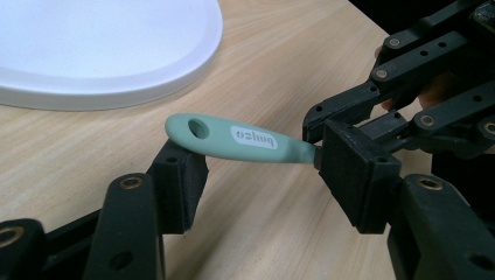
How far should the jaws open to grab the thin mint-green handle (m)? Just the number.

0.012

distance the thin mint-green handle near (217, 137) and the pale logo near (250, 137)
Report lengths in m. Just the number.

0.013

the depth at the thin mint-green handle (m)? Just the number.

0.072

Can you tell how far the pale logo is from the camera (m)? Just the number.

0.082

